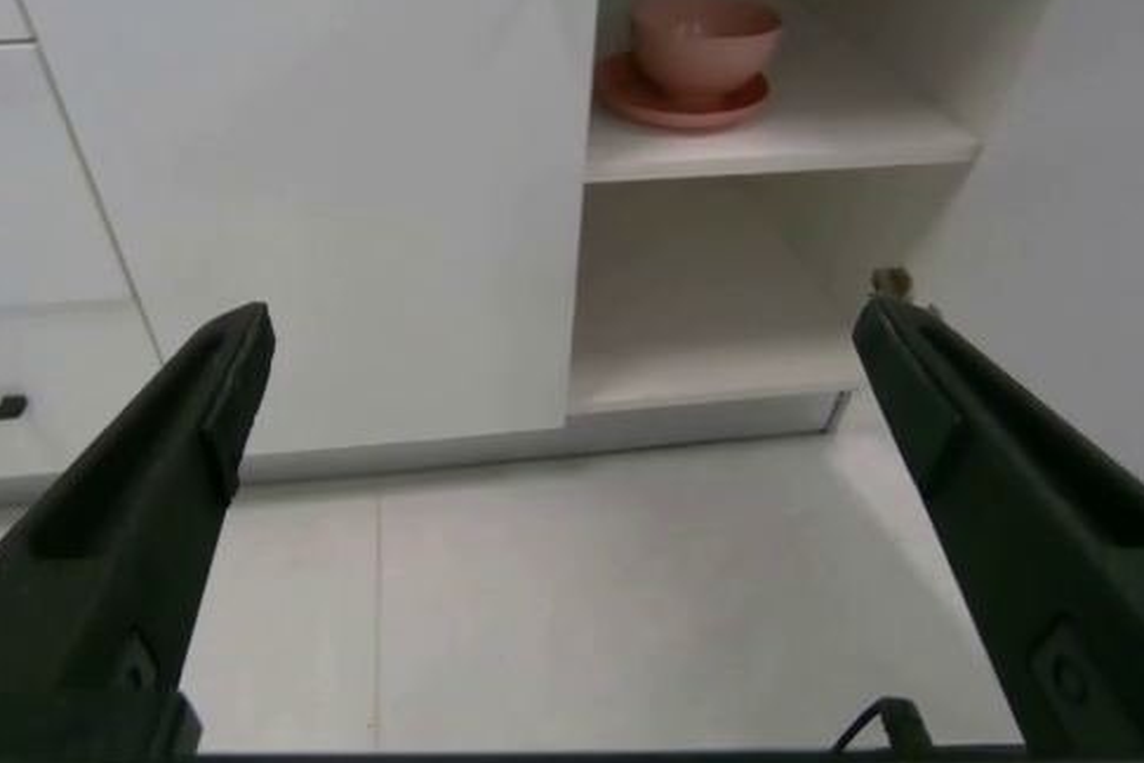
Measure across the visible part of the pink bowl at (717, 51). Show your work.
True span ≈ 12.0 cm
Edges: (633, 41), (768, 58)
Span in pixels = √((768 - 633)² + (58 - 41)²) = 136 px
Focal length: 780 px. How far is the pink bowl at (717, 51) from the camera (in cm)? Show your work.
Distance = focal length · true span / span in pixels = 780 · 12.0 / 136 = 68.8 cm
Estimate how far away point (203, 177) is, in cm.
58.2
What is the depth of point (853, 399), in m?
0.936
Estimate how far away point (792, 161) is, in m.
0.669
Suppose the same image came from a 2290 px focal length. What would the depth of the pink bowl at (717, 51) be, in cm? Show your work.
Distance = focal length · true span / span in pixels = 2290 · 12.0 / 136 = 202.1 cm
